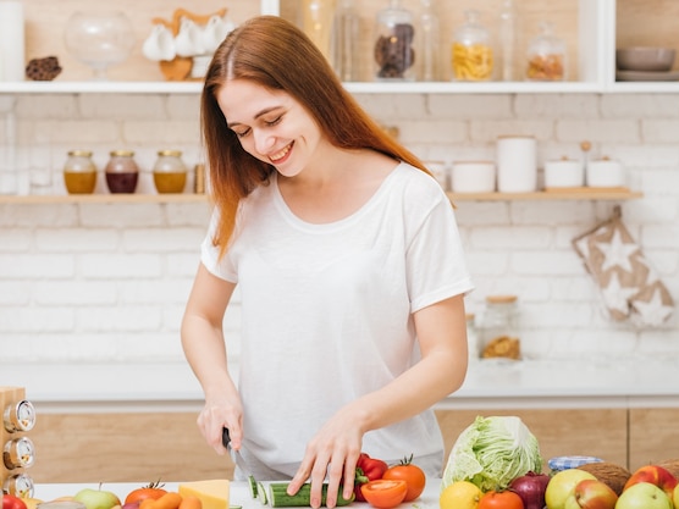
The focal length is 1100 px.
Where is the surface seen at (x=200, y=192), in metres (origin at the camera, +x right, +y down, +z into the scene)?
(-0.47, -0.21, 3.75)

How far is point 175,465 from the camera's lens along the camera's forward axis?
3.32 metres

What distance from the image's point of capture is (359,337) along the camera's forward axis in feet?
6.99

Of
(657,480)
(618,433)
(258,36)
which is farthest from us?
(618,433)

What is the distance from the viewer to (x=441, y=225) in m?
2.13

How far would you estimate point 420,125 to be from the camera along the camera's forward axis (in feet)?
12.8

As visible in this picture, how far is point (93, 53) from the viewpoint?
11.8ft

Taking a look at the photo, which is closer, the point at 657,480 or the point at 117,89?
the point at 657,480

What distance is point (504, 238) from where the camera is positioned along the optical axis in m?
3.92

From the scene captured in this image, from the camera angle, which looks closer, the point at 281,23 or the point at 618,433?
the point at 281,23

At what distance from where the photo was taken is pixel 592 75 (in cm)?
361

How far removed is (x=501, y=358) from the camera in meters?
3.77

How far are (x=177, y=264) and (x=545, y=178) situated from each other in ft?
4.35

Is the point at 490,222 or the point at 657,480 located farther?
the point at 490,222

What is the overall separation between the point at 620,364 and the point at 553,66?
105 centimetres

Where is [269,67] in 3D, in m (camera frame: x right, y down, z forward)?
(-0.13, -0.34, 2.00)

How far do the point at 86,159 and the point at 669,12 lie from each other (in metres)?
2.10

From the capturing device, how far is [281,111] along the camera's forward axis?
6.63 feet

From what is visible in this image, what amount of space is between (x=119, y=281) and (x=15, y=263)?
0.37 meters

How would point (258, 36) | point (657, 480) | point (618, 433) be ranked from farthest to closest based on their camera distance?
point (618, 433) → point (258, 36) → point (657, 480)

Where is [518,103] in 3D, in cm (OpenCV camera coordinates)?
(63, -54, 389)

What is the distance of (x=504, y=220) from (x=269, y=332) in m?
1.89

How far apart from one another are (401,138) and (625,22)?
0.89m
